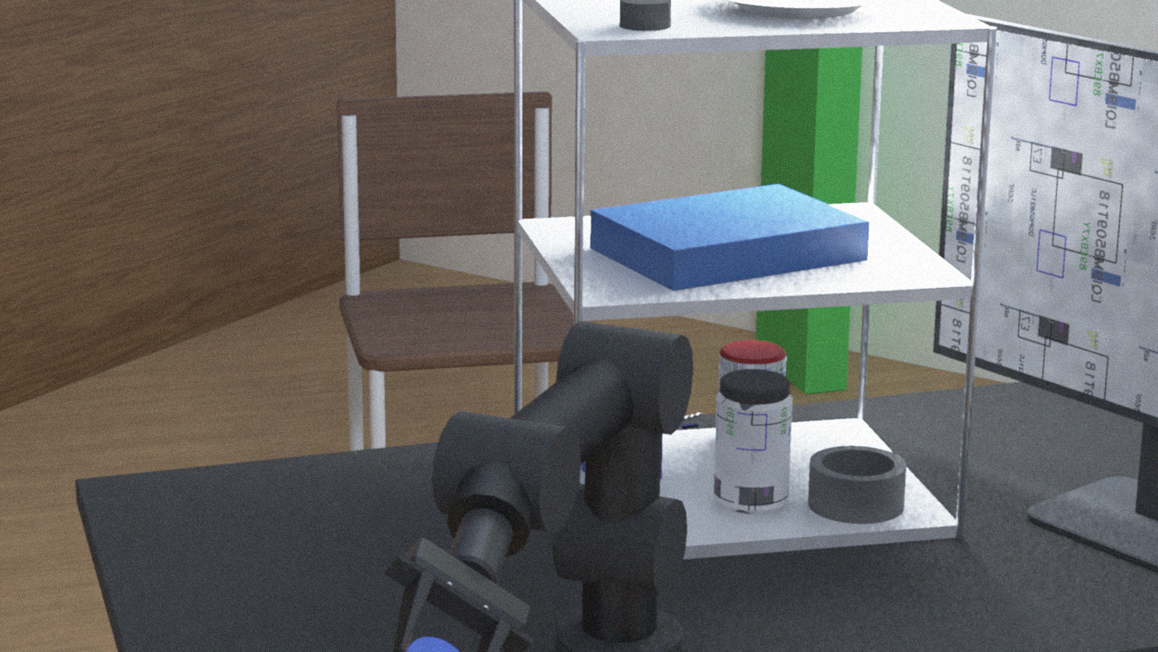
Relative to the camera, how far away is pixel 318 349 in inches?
222.82

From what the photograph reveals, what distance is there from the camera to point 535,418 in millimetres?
1904

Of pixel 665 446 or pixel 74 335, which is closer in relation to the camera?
pixel 665 446

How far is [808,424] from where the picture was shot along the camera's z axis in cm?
264.4

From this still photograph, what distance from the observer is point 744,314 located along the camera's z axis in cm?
582.8

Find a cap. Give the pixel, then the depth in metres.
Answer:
(645, 15), 2.171 metres

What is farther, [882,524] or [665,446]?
[665,446]

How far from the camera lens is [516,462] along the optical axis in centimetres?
185.0

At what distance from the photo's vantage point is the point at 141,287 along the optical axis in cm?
554.9

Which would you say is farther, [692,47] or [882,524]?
[882,524]

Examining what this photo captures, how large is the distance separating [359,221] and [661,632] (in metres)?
2.54

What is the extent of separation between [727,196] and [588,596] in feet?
1.84

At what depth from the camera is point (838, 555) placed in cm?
232.5

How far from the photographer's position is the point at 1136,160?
2.31m

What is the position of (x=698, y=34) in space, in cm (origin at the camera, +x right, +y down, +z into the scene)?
(11.2, -27.4, 216.3)

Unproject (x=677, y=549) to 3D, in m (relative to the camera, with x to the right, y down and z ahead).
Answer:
(0.089, 0.200, 2.060)

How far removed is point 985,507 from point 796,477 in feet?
0.67

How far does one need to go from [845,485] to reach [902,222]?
3220 millimetres
